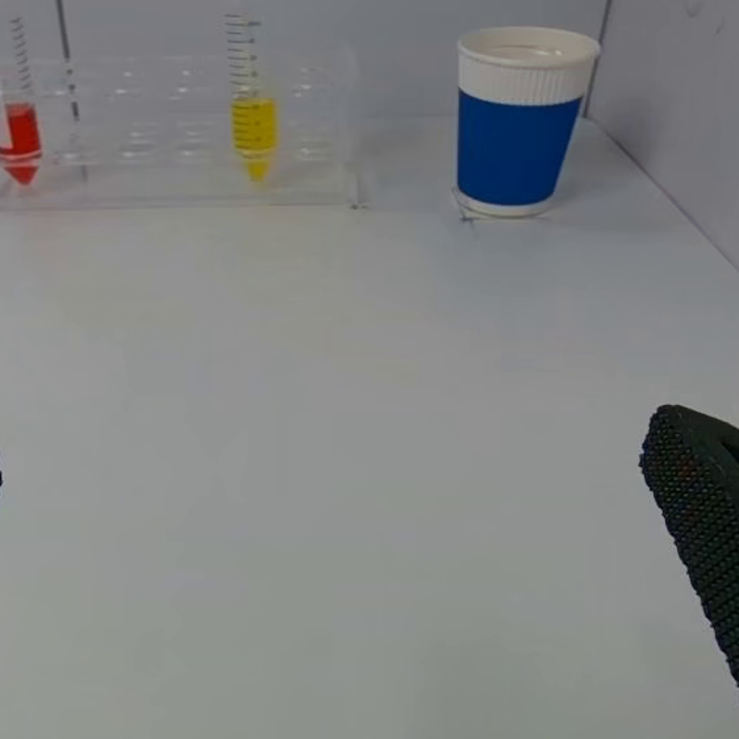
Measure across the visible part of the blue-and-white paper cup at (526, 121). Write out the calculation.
Actual size ~ 6.3 cm
Endpoints: (458, 120), (573, 122)
Size in the image = sqrt((573 - 458)**2 + (122 - 120)**2) = 115 px
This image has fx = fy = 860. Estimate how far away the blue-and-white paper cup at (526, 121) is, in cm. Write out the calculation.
Distance from the camera = focal length * actual size / size in the image = 860 * 6.3 / 115 = 47.1 cm
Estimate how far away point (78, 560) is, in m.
0.30
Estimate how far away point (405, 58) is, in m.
0.64
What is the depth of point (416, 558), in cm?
29.6
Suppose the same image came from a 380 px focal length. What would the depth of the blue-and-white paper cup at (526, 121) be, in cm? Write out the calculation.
Distance from the camera = focal length * actual size / size in the image = 380 * 6.3 / 115 = 20.8 cm
